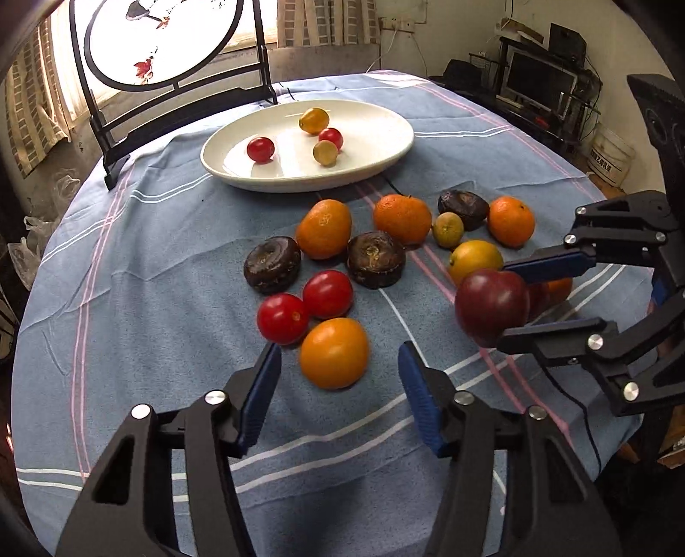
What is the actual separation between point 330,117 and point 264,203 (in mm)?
212

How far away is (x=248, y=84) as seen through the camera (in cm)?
85.1

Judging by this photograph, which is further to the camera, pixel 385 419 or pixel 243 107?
pixel 243 107

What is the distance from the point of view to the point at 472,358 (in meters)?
0.14

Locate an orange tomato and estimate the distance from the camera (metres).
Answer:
(334, 353), 0.123 metres

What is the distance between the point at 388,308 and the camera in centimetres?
16.5

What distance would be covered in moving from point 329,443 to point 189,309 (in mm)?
128

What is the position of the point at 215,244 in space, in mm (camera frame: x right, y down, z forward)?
(-103, -31, 203)

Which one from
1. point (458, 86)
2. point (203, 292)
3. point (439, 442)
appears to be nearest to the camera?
point (439, 442)

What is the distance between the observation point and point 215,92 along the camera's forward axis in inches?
32.10

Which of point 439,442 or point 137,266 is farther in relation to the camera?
point 137,266

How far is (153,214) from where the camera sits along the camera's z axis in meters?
0.24

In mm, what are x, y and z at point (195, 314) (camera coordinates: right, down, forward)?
(-98, 22, 161)

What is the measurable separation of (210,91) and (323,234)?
3.726ft

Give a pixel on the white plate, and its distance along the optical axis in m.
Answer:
[377, 163], 0.211 m

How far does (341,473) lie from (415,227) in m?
0.16

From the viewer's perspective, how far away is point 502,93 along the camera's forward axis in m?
1.04

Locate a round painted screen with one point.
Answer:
[171,46]

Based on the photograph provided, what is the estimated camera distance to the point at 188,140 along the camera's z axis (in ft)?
1.20

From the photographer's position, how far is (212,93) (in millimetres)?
813
